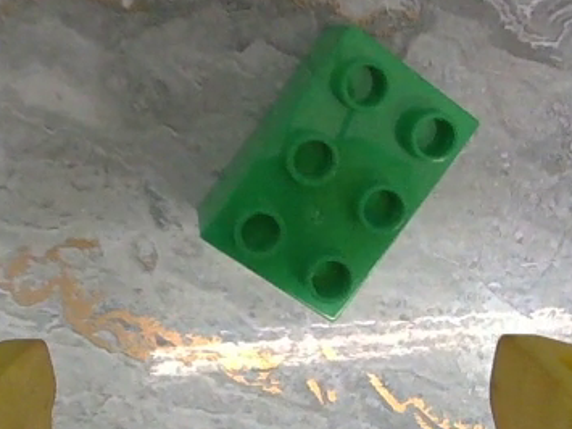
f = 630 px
Shift needed to aim at the green brick at <337, 170>, excluding any forward motion (centimeters)?
=> right by 1.2 and up by 1.6
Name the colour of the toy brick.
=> The toy brick is green.
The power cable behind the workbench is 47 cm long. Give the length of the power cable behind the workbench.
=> The power cable is 47 cm long.
From the tips of the fingers, how far forward along the approach axis is the green brick at <337, 170> (centimeters)? Digits only.
=> 3.3
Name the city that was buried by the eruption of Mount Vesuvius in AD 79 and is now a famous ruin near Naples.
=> The city was Pompeii.
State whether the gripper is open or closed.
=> The gripper is open.
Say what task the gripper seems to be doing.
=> Picking up a toy brick
